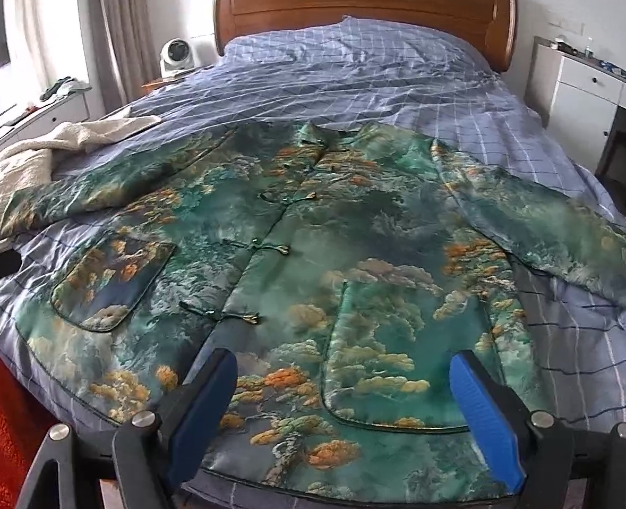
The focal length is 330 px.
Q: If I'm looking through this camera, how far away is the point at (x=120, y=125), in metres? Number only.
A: 0.718
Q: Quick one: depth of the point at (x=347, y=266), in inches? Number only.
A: 12.6
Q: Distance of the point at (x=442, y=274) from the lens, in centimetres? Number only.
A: 31.2
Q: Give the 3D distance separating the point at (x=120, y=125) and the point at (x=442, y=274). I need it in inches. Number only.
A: 33.6
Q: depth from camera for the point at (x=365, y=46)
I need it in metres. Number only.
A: 1.288
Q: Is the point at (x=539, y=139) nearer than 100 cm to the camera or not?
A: Yep.
